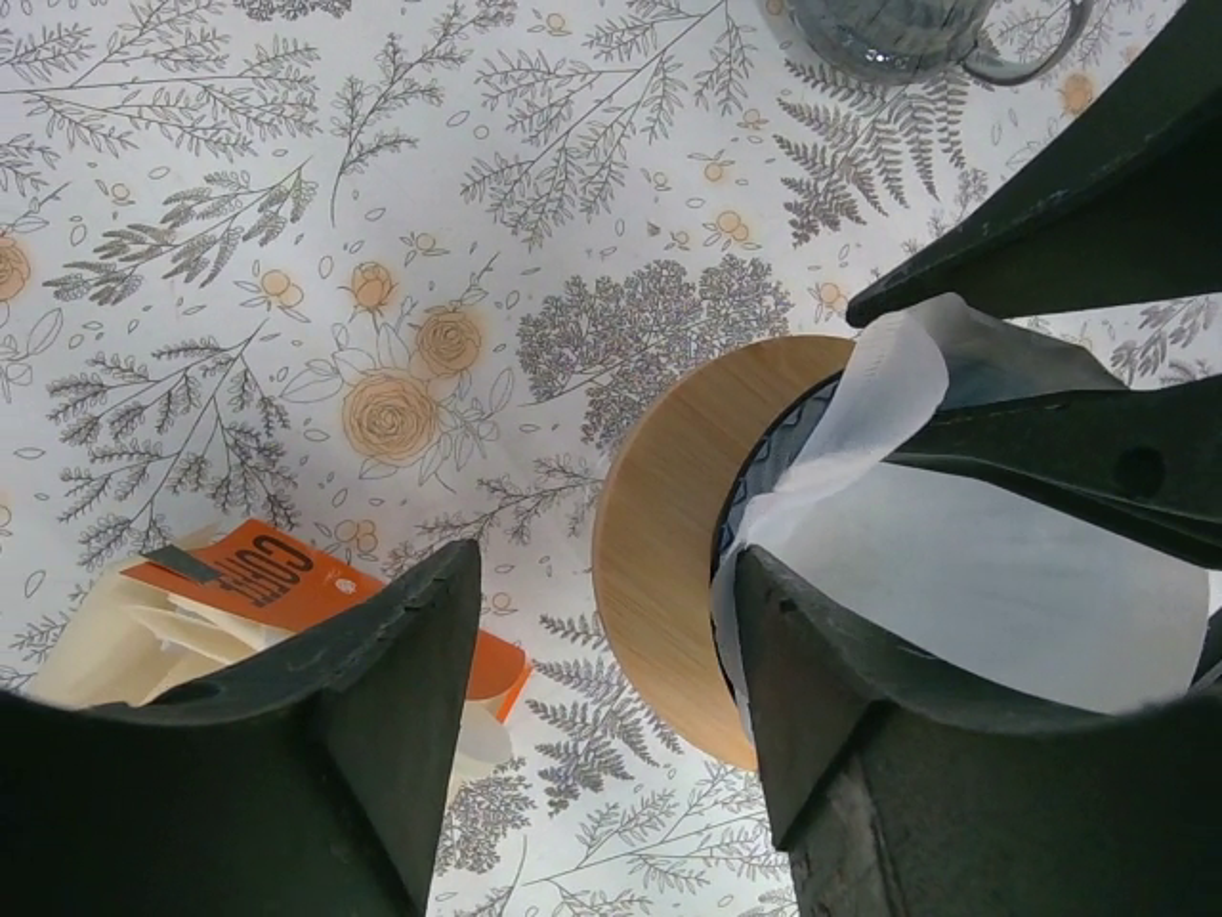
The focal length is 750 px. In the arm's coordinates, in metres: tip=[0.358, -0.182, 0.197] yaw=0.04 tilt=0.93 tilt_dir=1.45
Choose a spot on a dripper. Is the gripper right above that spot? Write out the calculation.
Dripper: at (659, 518)
Spot straight below the gripper: (521, 527)
Error right in the image ~ 0.022 m
Error up in the image ~ 0.007 m
Image right, in the arm's axes = (cos(yaw), sin(yaw)) = (cos(0.04), sin(0.04)) = (0.999, 0.040)
Image up, in the arm's axes = (-sin(yaw), cos(yaw)) = (-0.040, 0.999)
Move = error right * image right + error up * image up = 0.022 * (0.999, 0.040) + 0.007 * (-0.040, 0.999) = (0.022, 0.008) m
Goal = tip + move = (0.358, -0.182) + (0.022, 0.008) = (0.380, -0.174) m
Distance to move = sqrt(0.022**2 + 0.008**2) = 0.023 m
Lined up (within 0.02 m)? 0.023 >= 0.02, so no
